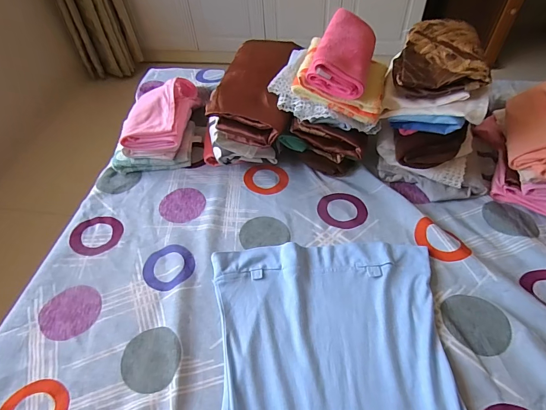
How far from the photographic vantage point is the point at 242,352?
0.51 meters

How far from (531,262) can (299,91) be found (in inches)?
19.03

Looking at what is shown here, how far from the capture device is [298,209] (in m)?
0.68

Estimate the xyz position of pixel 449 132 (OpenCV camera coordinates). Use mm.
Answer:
(300, -123, 585)

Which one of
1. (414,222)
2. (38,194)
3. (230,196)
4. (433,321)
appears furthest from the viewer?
(38,194)

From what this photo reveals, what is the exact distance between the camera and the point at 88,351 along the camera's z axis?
527mm

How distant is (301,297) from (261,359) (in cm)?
11.2

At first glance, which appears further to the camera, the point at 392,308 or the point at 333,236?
the point at 333,236

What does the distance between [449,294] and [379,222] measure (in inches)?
6.66

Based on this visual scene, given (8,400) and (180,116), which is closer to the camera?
(8,400)

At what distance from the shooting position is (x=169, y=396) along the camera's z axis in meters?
0.47

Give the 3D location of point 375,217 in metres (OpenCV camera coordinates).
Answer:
(0.196, 0.024, 0.659)

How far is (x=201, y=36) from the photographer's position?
1675mm

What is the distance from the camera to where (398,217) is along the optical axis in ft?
2.13

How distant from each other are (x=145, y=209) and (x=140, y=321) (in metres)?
0.23

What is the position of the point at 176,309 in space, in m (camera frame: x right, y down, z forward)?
(-0.155, 0.167, 0.553)

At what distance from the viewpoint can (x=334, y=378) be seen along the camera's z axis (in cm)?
48.4

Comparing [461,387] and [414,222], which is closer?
[461,387]

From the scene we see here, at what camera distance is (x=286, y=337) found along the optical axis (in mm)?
522

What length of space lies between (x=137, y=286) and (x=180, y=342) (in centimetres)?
13.9

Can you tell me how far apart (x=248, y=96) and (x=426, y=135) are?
1.074 feet

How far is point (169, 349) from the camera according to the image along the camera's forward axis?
51.9 cm

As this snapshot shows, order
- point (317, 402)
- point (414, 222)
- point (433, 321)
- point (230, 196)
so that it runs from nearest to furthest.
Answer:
1. point (317, 402)
2. point (433, 321)
3. point (414, 222)
4. point (230, 196)
